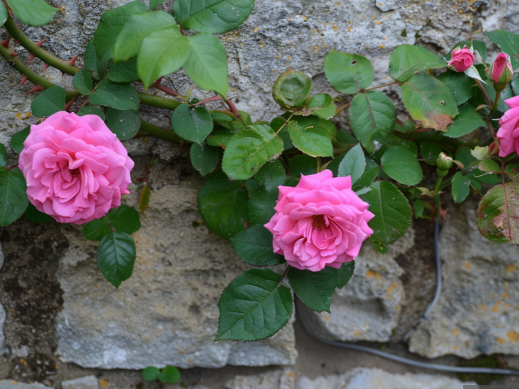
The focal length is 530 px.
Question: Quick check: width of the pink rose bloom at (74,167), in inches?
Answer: Approximately 3in.

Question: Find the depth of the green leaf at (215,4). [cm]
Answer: I'd say 37cm.

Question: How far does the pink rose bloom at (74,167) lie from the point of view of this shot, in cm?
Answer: The pink rose bloom at (74,167) sits about 33cm away.

